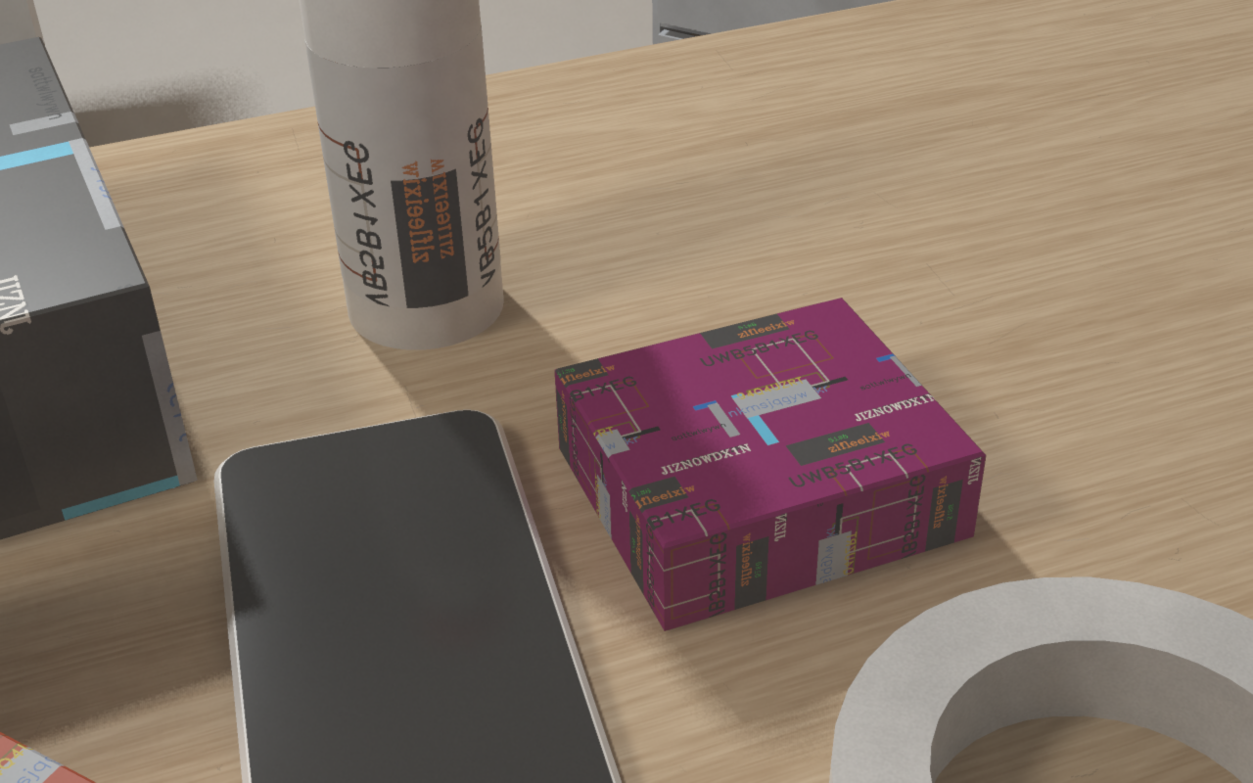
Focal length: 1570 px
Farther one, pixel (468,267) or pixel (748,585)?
pixel (468,267)
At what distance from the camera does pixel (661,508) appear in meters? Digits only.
0.363
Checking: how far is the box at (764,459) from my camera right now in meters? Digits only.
0.376
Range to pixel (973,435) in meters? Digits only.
0.426
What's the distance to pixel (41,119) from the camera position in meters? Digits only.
0.448
